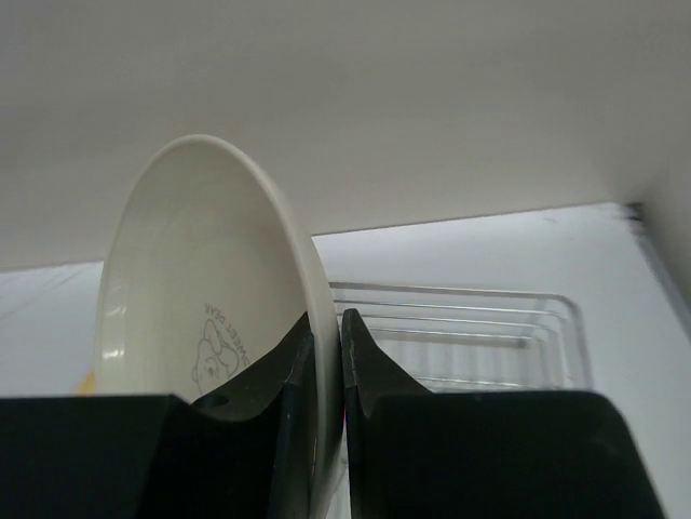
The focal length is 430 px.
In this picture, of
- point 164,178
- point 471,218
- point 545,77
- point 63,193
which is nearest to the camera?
point 164,178

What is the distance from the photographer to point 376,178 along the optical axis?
584 mm

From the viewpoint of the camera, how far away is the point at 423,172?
581mm

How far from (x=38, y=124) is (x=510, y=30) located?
0.52 m

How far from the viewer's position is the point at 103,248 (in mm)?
665

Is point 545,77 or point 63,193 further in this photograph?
point 63,193

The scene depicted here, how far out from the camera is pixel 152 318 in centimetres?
22.6

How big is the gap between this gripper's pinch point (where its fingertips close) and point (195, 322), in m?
0.09

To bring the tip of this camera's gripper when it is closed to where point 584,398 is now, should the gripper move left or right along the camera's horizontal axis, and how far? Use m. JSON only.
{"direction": "right", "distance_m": 0.025}

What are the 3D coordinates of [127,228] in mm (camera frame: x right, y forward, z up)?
(-114, 220, 18)

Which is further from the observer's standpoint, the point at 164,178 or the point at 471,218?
the point at 471,218

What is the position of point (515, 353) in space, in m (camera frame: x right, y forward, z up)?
(0.218, 0.551, -0.117)

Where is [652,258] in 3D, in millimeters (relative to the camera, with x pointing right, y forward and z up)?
(442, 611, 5)

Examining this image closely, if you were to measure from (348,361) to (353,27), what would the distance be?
403 millimetres

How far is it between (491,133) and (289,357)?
0.51m

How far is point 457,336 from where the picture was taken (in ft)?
1.87

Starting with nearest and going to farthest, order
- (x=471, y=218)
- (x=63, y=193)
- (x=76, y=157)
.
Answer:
(x=76, y=157) < (x=63, y=193) < (x=471, y=218)

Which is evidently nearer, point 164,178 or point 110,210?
point 164,178

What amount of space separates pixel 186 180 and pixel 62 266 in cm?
63.4

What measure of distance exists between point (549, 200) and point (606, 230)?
0.313 ft

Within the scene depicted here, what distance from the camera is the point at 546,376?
1.742ft

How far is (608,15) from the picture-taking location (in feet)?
1.38

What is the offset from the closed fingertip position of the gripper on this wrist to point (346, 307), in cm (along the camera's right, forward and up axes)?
(0.3, 46.0, -4.5)

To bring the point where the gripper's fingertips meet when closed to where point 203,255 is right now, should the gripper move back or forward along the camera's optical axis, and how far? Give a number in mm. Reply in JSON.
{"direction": "forward", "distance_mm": 57}

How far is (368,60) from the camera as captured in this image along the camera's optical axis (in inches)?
17.35

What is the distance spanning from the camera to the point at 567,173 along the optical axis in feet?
1.98

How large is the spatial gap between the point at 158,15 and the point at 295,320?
371 millimetres
